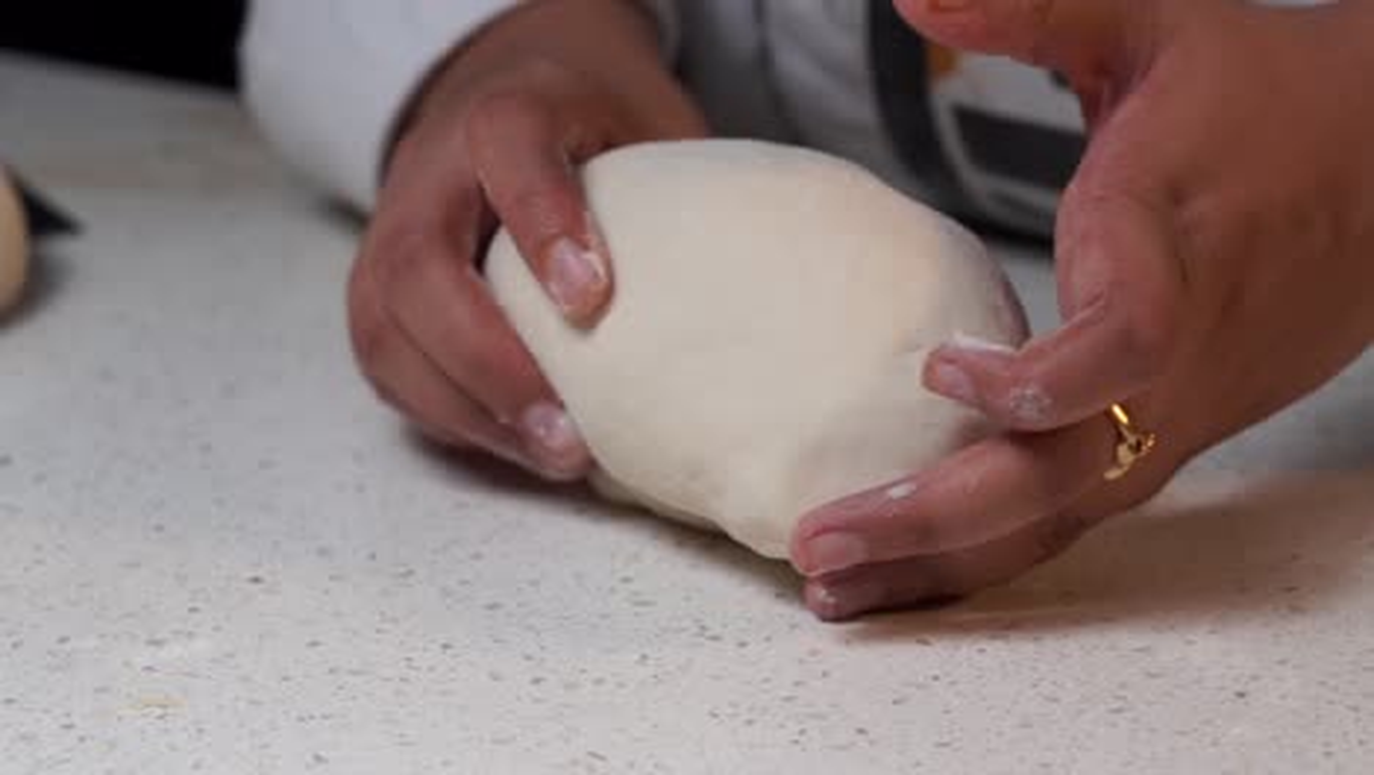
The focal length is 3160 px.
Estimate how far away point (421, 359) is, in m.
0.84
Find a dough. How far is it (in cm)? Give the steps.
Pixel: (758, 330)
Opposite edges: (518, 330), (1023, 330)
Apparent size = 1023 - 518 = 505 px
Actual size ≈ 12.0 cm
Depth = focal length · actual size / apparent size = 3160 · 12.0 / 505 = 75.1 cm
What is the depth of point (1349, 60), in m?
0.77
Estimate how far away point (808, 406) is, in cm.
73.3
